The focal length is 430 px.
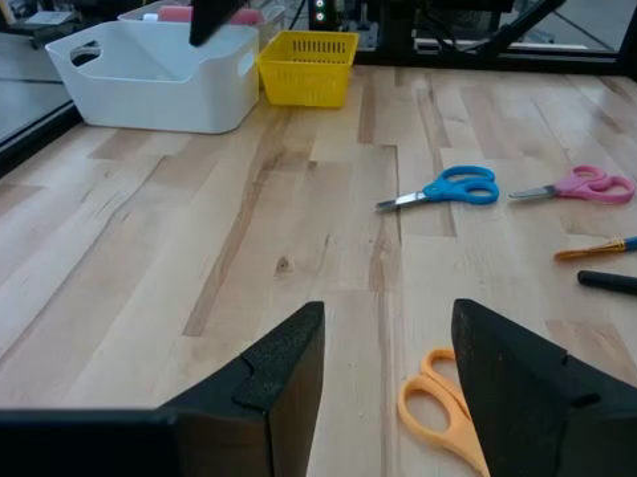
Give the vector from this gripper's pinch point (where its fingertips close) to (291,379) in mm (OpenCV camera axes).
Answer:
(-23, 3, -38)

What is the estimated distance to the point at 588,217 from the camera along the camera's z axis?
34.5 cm

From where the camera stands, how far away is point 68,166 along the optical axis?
433mm

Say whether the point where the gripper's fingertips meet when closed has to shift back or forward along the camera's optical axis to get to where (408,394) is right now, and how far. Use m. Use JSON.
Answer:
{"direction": "forward", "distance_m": 0.112}

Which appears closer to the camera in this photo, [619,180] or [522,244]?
[522,244]

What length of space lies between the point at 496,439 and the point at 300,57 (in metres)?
0.63

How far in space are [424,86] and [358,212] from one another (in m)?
0.33

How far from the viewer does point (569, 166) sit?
16.37 inches

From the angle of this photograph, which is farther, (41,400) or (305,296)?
(305,296)

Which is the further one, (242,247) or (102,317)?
(242,247)

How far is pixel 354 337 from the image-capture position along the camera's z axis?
25.5 centimetres

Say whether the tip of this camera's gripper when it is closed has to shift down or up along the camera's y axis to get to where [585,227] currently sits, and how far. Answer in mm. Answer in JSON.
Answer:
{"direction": "up", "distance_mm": 30}

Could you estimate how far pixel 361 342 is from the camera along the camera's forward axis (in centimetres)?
25.1

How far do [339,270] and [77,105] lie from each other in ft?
1.25

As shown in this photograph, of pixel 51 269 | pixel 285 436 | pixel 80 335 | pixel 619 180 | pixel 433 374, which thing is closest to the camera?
pixel 285 436

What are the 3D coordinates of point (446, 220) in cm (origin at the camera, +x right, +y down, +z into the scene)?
(10.5, -1.5, 34.6)

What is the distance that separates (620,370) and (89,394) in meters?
0.29

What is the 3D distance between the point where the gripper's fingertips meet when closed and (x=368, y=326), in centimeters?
15.6

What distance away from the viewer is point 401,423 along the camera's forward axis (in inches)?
8.26

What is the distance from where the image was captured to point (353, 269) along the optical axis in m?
0.30

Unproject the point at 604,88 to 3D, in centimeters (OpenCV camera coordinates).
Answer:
(41.5, -21.9, 59.1)

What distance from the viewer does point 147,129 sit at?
19.52 inches

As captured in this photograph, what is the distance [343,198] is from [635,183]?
28.3cm

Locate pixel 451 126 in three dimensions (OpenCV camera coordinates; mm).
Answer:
(156, -131, 492)

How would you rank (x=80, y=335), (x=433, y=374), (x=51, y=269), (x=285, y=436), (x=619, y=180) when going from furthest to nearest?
1. (x=619, y=180)
2. (x=51, y=269)
3. (x=80, y=335)
4. (x=433, y=374)
5. (x=285, y=436)

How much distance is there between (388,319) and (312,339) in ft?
0.62

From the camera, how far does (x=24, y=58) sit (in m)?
3.60
